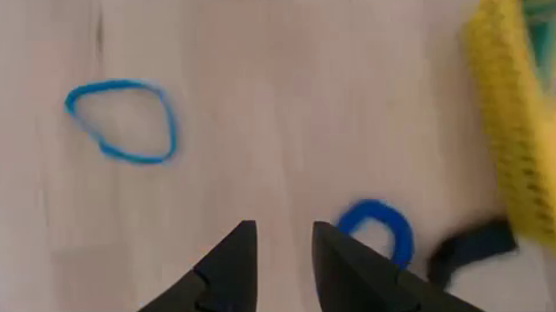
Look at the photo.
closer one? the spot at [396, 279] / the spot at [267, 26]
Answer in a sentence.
Comparing the spot at [396, 279] with the spot at [267, 26], the nearer to the camera is the spot at [396, 279].
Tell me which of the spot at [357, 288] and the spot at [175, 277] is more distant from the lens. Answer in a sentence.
Comparing the spot at [175, 277] and the spot at [357, 288], the more distant object is the spot at [175, 277].
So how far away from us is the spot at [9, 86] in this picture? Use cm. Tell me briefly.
The spot at [9, 86] is at a depth of 22.4 cm.
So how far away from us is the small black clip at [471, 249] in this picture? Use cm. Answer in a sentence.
The small black clip at [471, 249] has a depth from the camera of 21.9 cm.
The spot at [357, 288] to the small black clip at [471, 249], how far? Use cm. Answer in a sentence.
The spot at [357, 288] and the small black clip at [471, 249] are 17.5 cm apart.
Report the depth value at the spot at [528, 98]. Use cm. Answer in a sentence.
The camera sees the spot at [528, 98] at a depth of 19.0 cm.
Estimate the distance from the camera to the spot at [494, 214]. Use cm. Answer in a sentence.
Relative to the camera, the spot at [494, 214] sits at a depth of 23.0 cm.
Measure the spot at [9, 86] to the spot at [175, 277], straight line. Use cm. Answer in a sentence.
distance from the spot at [9, 86] to the spot at [175, 277] is roughly 15.6 cm
